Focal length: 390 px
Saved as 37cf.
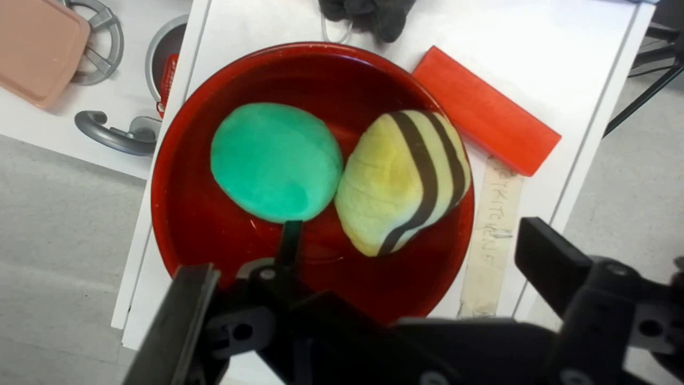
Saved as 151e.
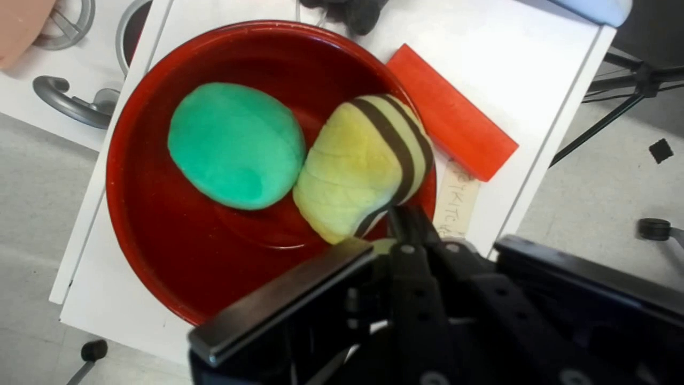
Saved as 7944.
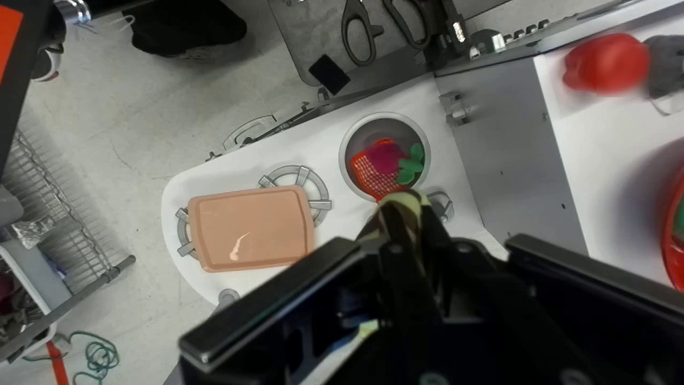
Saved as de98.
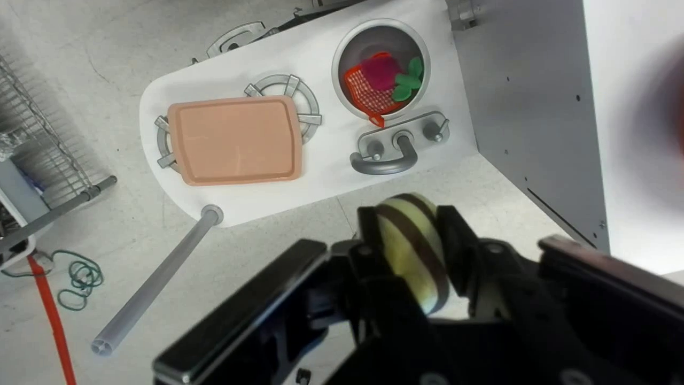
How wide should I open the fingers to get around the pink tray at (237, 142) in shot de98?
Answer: Maybe 15.1 cm.
